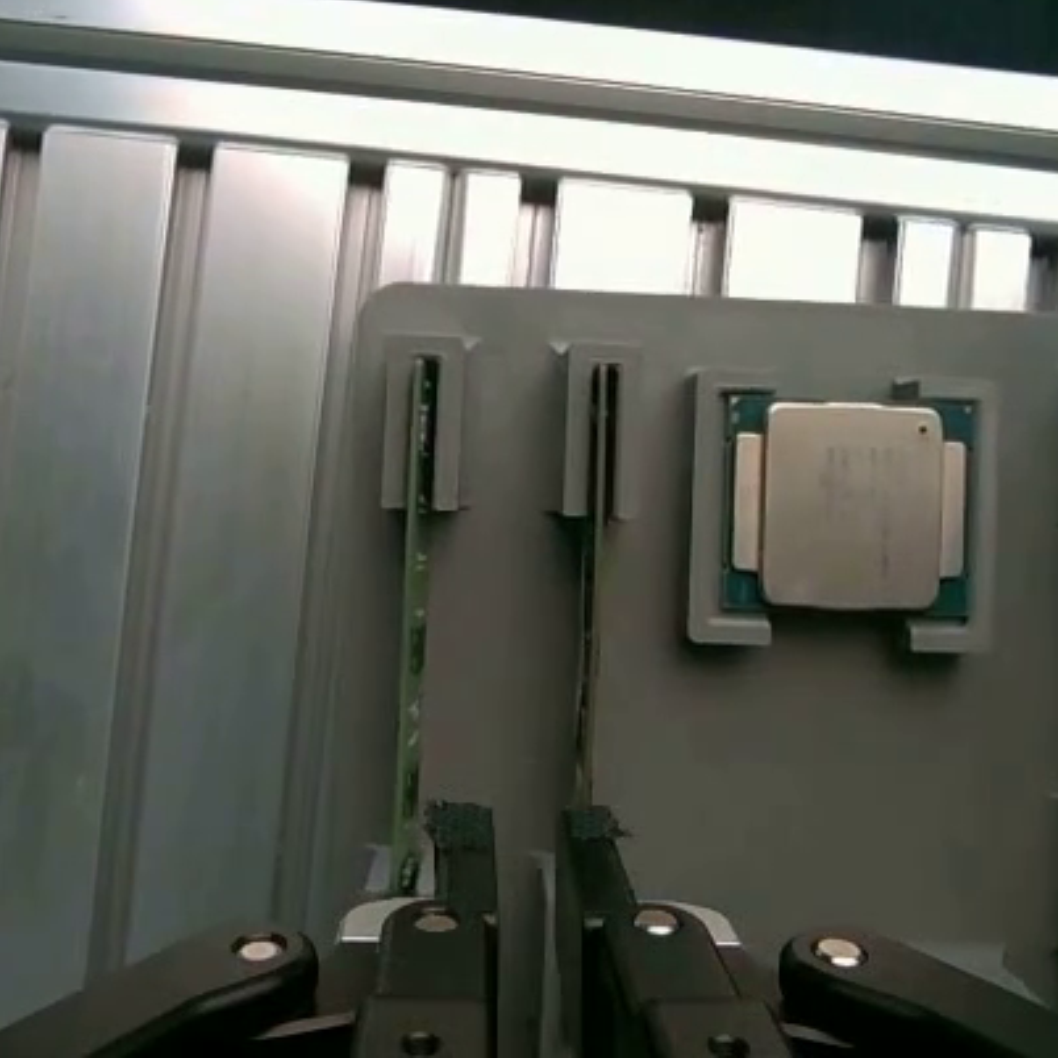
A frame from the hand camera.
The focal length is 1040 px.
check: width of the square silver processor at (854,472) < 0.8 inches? No
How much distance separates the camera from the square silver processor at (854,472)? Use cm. Approx. 21.6 centimetres
